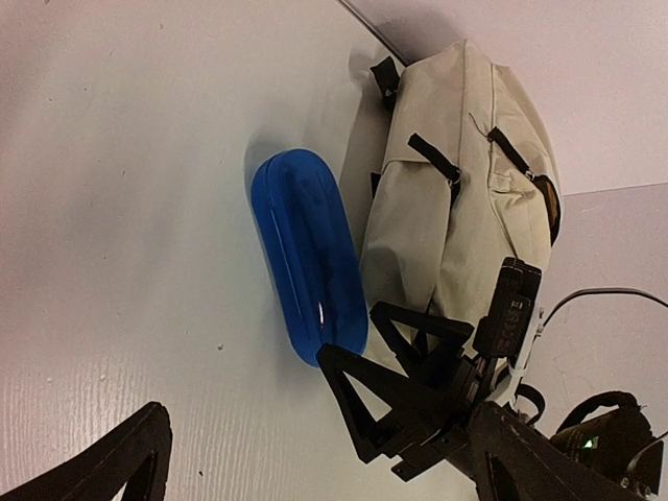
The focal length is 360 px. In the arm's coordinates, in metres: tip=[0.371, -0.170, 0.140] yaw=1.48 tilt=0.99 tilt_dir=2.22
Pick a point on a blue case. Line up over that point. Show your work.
Blue case: at (297, 208)
Going straight down, the gripper lands at: (152, 356)
Error right in the picture ≈ 0.083 m
Error up in the picture ≈ 0.096 m
Picture right, in the arm's axes = (cos(yaw), sin(yaw)) = (cos(1.48), sin(1.48)) = (0.091, 0.996)
Picture up, in the arm's axes = (-sin(yaw), cos(yaw)) = (-0.996, 0.091)
Move = error right × picture right + error up × picture up = 0.083 × (0.091, 0.996) + 0.096 × (-0.996, 0.091) = (-0.088, 0.091) m
Goal = tip + move = (0.371, -0.170) + (-0.088, 0.091) = (0.283, -0.079) m
Distance to move = √((-0.088)² + 0.091²) = 0.127 m
Lined up already (within 0.02 m)? 0.127 ≥ 0.02, so no
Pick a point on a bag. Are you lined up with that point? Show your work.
Bag: at (467, 197)
Going straight down, the gripper lands at: (152, 356)
Error right in the picture ≈ 0.184 m
Error up in the picture ≈ 0.110 m
Picture right, in the arm's axes = (cos(yaw), sin(yaw)) = (cos(1.48), sin(1.48)) = (0.091, 0.996)
Picture up, in the arm's axes = (-sin(yaw), cos(yaw)) = (-0.996, 0.091)
Move = error right × picture right + error up × picture up = 0.184 × (0.091, 0.996) + 0.110 × (-0.996, 0.091) = (-0.093, 0.193) m
Goal = tip + move = (0.371, -0.170) + (-0.093, 0.193) = (0.278, 0.023) m
Distance to move = √((-0.093)² + 0.193²) = 0.214 m
Lined up (within 0.02 m)? 0.214 ≥ 0.02, so no
